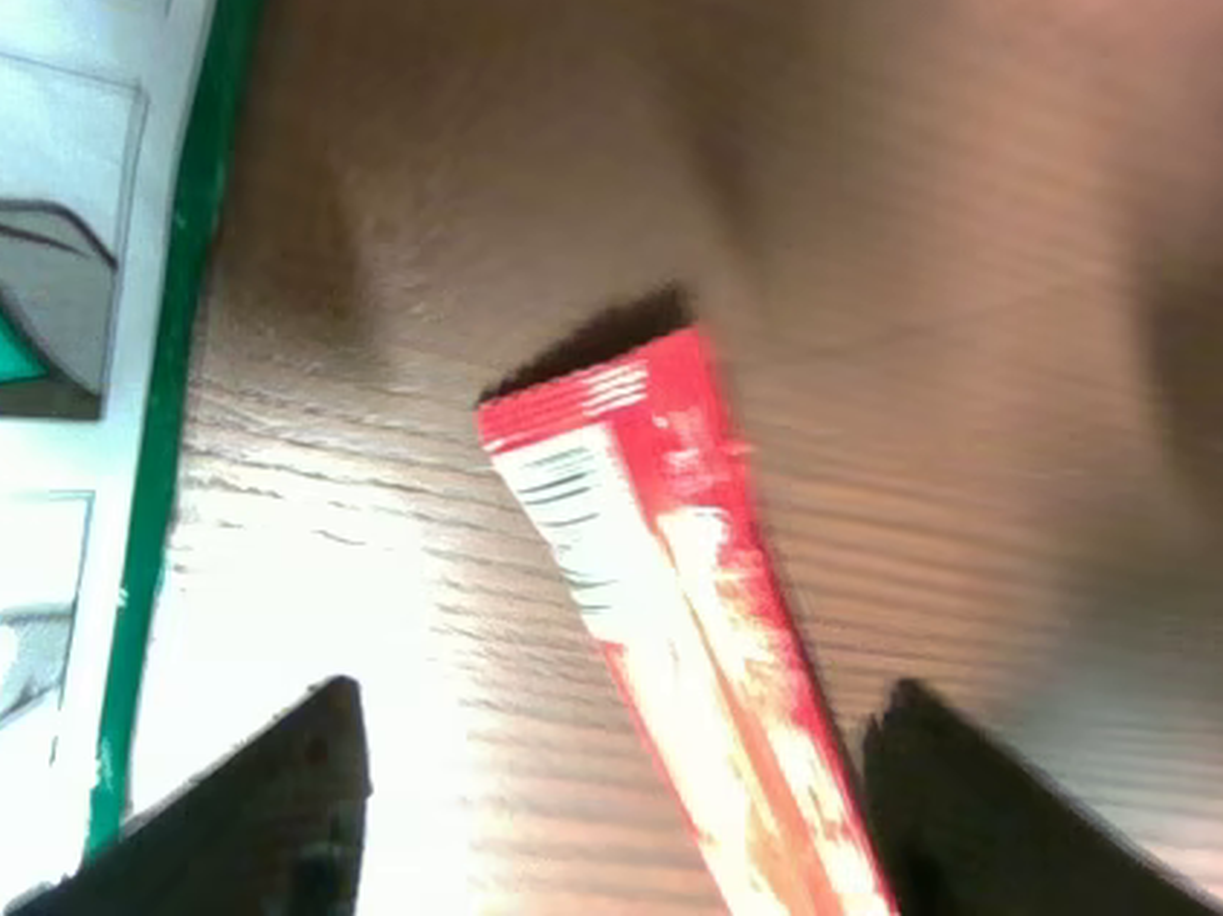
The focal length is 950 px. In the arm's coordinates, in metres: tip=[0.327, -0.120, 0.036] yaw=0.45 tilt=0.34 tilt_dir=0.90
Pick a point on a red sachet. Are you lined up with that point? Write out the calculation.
Red sachet: pixel (610, 442)
Where the gripper would land: (503, 522)
Error right in the picture ≈ 0.015 m
Error up in the picture ≈ 0.014 m
Picture right, in the arm's axes = (cos(yaw), sin(yaw)) = (cos(0.45), sin(0.45)) = (0.900, 0.435)
Picture up, in the arm's axes = (-sin(yaw), cos(yaw)) = (-0.435, 0.900)
Move = error right × picture right + error up × picture up = 0.015 × (0.900, 0.435) + 0.014 × (-0.435, 0.900) = (0.007, 0.019) m
New position = tip + move = (0.327, -0.120) + (0.007, 0.019) = (0.334, -0.101) m
Length of the move = √(0.007² + 0.019²) = 0.02025 m
Lined up (within 0.02 m)? 0.02025 ≥ 0.02, so no
